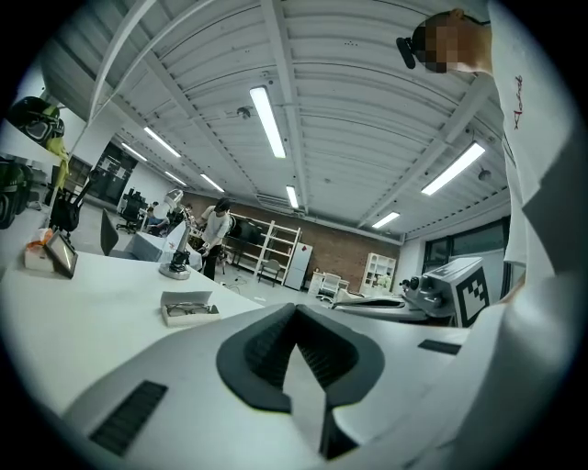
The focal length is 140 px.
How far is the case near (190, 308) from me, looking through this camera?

Somewhere near 0.33 meters.

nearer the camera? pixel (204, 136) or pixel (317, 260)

It looks like pixel (204, 136) is nearer.

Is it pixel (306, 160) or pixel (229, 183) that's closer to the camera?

Pixel (306, 160) is closer to the camera.

